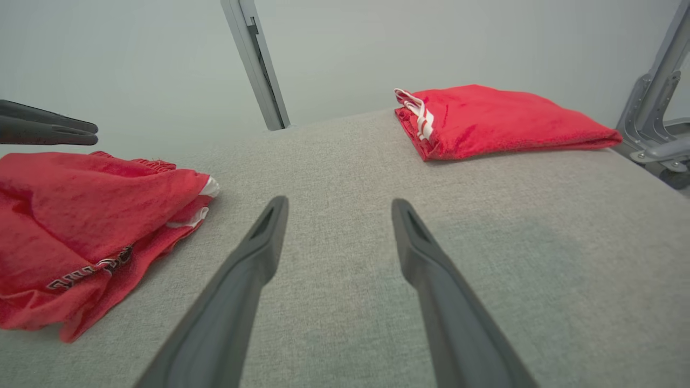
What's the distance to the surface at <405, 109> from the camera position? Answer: 37.0 cm
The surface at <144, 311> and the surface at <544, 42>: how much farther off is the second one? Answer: 44.9 cm
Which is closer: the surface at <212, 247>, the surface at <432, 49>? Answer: the surface at <212, 247>
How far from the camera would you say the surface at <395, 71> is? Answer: 67.1 cm
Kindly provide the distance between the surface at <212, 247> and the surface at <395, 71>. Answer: 61.4 cm
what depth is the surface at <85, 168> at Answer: 19.9 cm
